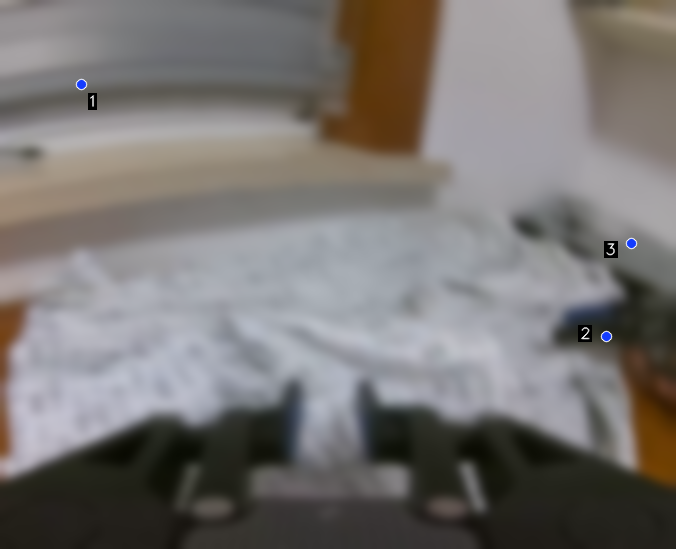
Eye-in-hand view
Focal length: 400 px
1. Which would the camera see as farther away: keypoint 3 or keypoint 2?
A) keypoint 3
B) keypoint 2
A
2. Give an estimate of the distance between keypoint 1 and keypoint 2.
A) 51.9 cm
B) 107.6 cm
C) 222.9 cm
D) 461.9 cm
A
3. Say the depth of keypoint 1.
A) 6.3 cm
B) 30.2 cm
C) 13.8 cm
B
